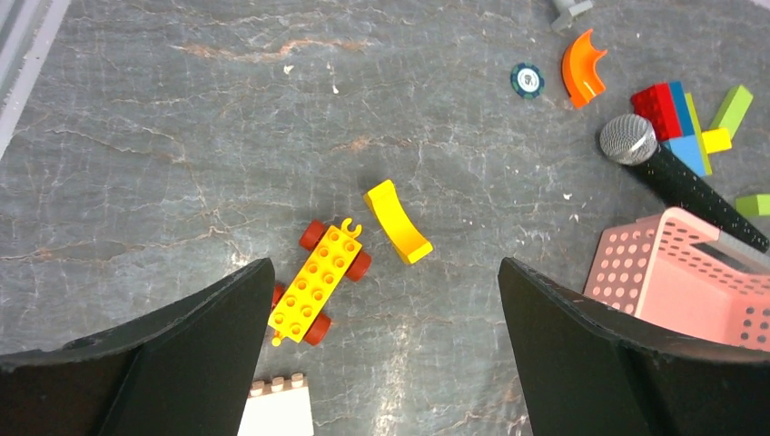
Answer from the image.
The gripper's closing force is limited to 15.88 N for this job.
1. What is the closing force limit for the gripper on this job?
The closing force limit is 15.88 N.
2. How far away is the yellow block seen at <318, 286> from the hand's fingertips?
~189 mm
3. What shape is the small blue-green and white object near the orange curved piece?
It is round, like a small disc.
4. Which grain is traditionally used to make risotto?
Rice, often Arborio
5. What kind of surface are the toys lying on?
They are lying on a dark grey, stone-like surface with pale veins and speckles.
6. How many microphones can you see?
There is one microphone.
